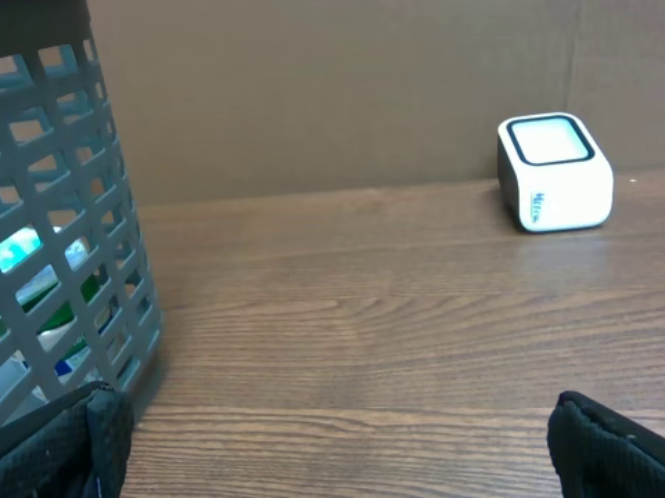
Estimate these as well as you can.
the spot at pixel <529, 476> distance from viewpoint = 246mm
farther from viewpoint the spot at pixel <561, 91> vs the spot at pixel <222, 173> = the spot at pixel <222, 173>
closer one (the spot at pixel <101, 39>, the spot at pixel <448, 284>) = the spot at pixel <448, 284>
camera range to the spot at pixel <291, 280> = 456mm
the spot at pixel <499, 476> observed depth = 249mm
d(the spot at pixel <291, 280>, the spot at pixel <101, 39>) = 444mm
